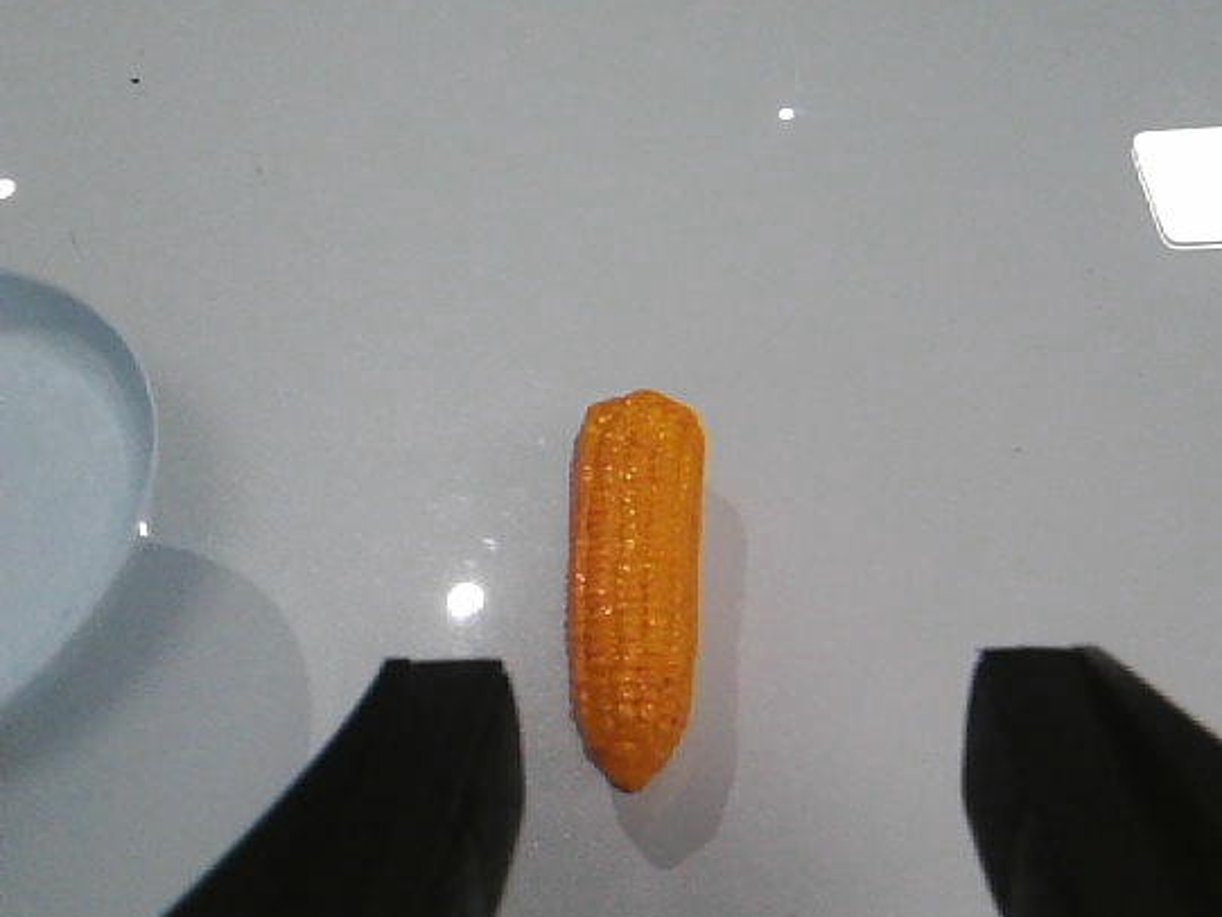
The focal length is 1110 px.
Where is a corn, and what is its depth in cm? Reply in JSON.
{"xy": [640, 439], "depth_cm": 37.4}
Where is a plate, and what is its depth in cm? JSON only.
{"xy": [77, 405], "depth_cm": 44.8}
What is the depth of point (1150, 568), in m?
0.38
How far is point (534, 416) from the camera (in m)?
0.43
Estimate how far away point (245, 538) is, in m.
0.41
